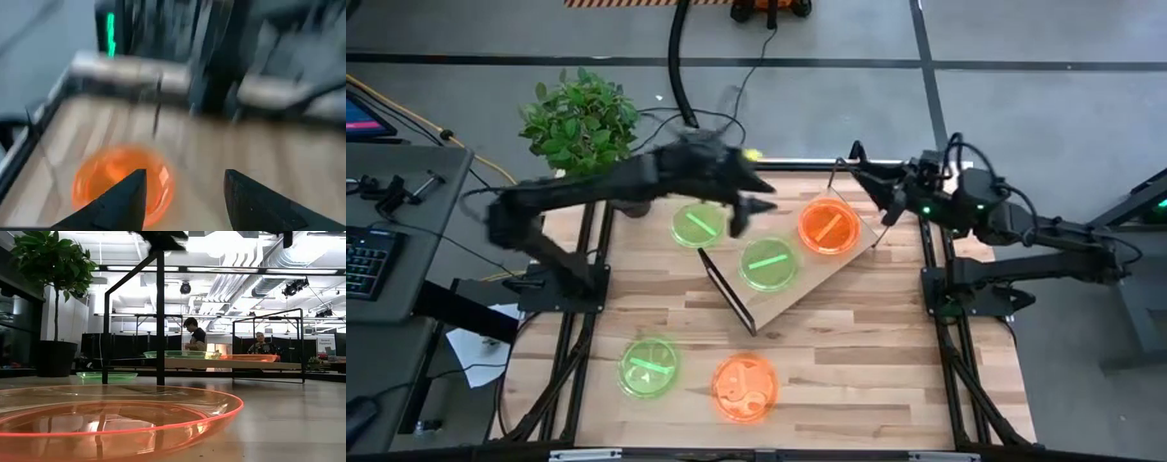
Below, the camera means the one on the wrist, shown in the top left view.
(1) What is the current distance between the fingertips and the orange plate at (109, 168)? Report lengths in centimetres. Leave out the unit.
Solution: 32.9
